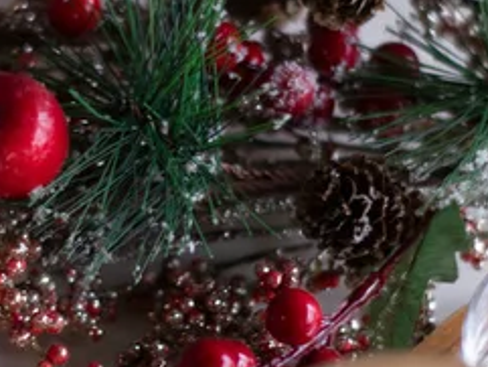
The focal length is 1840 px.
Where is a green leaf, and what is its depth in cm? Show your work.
Pixel: (418, 278)
Edges: (377, 343), (458, 211)
Apparent size = √((458 - 377)² + (343 - 211)²) = 155 px
Physical size ≈ 4.2 cm
Distance = focal length × physical size / apparent size = 1840 × 4.2 / 155 = 49.9 cm
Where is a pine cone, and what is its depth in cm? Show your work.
Pixel: (359, 211)
Edges: (298, 199), (422, 222)
Apparent size = √((422 - 298)² + (222 - 199)²) = 126 px
Physical size ≈ 3.4 cm
Distance = focal length × physical size / apparent size = 1840 × 3.4 / 126 = 49.7 cm
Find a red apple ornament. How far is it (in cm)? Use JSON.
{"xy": [5, 134], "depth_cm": 46.0}
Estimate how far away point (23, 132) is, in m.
0.46
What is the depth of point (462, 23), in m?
0.55
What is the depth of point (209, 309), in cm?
51.3
